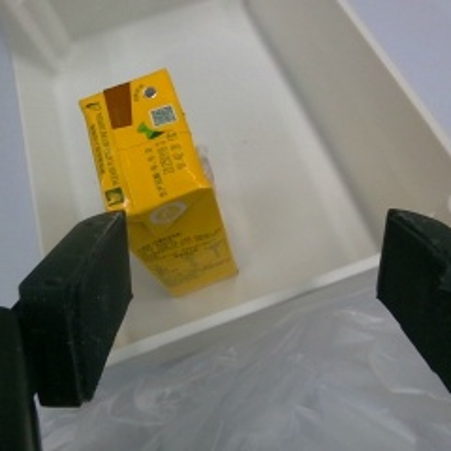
Question: I'm wondering whether the yellow carton at (156, 185) is less wide than 0.87 inches. Write 1 for yes and 0 for no.
Answer: 0

Question: Say the depth of the yellow carton at (156, 185). Roughly is fine.
Answer: I'd say 6 inches.

